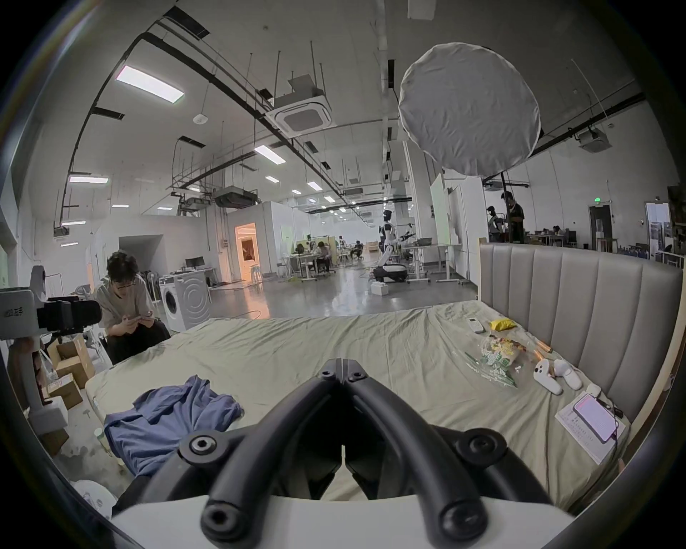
- depth at pixel column 271, row 316: 296.1 cm
- pixel column 264, row 354 to pixel column 384, row 376 depth separation: 21.8 cm
- pixel column 496, row 312 vs pixel column 237, row 266 farther: pixel column 237, row 266
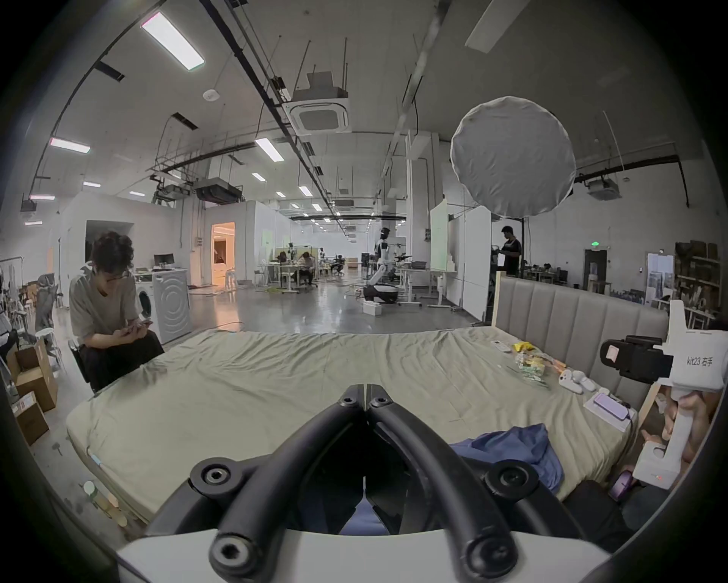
- depth at pixel column 342, row 327: 290.5 cm
- pixel column 213, row 170 to pixel column 271, row 434 depth separation: 508.7 cm
- pixel column 313, row 328 vs pixel column 271, row 379 farther: pixel column 313, row 328
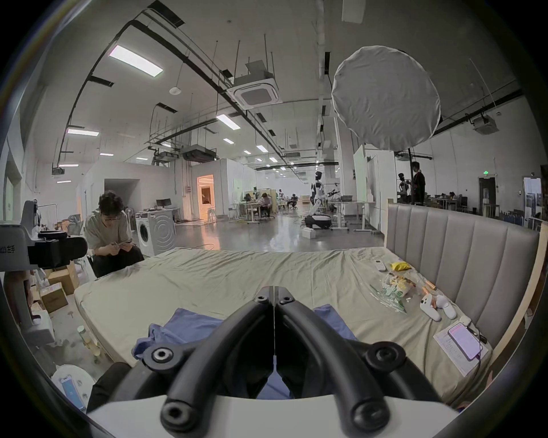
- depth at pixel column 284, row 261: 105.9 cm
- pixel column 272, row 92 vs pixel column 325, row 283 farther: pixel column 272, row 92
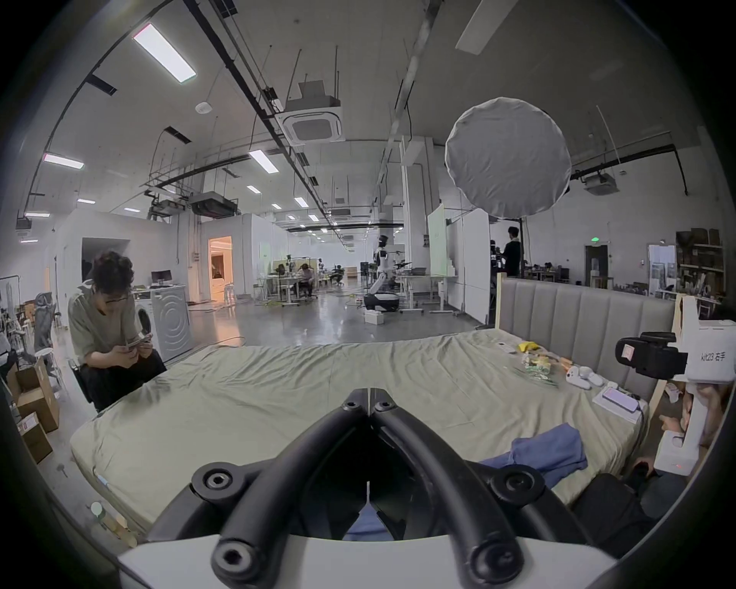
- depth at pixel column 226, row 304: 578.3 cm
- pixel column 400, row 384 vs pixel column 301, row 333 farther: pixel column 301, row 333
